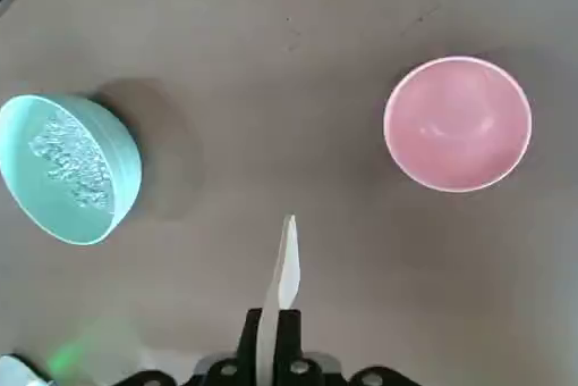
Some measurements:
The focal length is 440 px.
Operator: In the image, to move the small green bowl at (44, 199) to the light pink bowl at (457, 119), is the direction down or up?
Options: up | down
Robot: up
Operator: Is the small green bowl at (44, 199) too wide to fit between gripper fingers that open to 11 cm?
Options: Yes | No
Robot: Yes
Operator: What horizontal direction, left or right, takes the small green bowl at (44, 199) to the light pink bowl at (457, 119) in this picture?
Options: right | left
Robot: right
